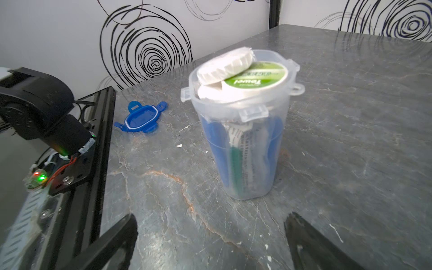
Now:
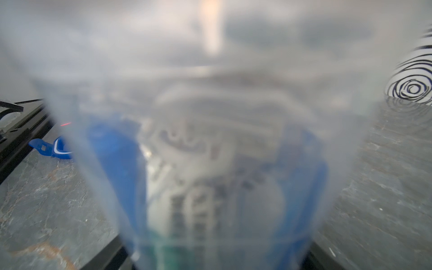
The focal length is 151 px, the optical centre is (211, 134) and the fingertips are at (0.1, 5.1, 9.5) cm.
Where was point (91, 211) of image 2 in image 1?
[168, 155]
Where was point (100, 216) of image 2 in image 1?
[174, 156]
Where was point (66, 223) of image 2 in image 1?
[157, 161]
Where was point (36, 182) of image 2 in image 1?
[128, 146]
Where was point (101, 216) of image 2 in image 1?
[174, 155]
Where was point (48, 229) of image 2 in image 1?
[150, 165]
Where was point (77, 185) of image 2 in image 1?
[152, 144]
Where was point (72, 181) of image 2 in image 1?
[148, 143]
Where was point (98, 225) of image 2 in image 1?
[175, 159]
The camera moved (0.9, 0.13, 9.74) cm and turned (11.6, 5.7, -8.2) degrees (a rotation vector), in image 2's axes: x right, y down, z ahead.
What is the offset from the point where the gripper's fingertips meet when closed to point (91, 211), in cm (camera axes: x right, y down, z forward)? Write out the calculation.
In image 1: (168, 155)
Lens distortion: small
Without the rotation = (168, 155) rotated by (-11.6, -5.7, 8.2) degrees = (144, 181)
Shift in x = 144 - 91 = 53 px
Pixels from centre = 144 - 211 = -67 px
Depth = (focal length * move right - pixels from centre * move ahead) / shift = (151 * 0.9 - (-67) * 9.74) / 53 = (135.9 - (-652.58)) / 53 = 788.48 / 53 = 14.9 cm
Right of the camera ≈ -11.9 cm
Down from the camera ≈ 7.1 cm
From the fingertips = (right, down, depth) - fingertips = (-11.9, 7.1, 14.9) - (0.1, 5.1, 9.5) = (-12.0, 2.0, 5.4) cm
Would the fingertips close on that exact spot? no
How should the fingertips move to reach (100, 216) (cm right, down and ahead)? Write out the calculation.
In image 1: (174, 156)
Lens distortion: small
Without the rotation = (174, 156) rotated by (-11.6, -5.7, 8.2) degrees = (150, 183)
Shift in x = 150 - 100 = 50 px
Pixels from centre = 150 - 211 = -61 px
Depth = (focal length * move right - pixels from centre * move ahead) / shift = (151 * 0.9 - (-61) * 9.74) / 50 = (135.9 - (-594.14)) / 50 = 730.04 / 50 = 14.6 cm
Right of the camera ≈ -10.7 cm
Down from the camera ≈ 7.4 cm
From the fingertips = (right, down, depth) - fingertips = (-10.7, 7.4, 14.6) - (0.1, 5.1, 9.5) = (-10.8, 2.3, 5.1) cm
Would the fingertips close on that exact spot? no
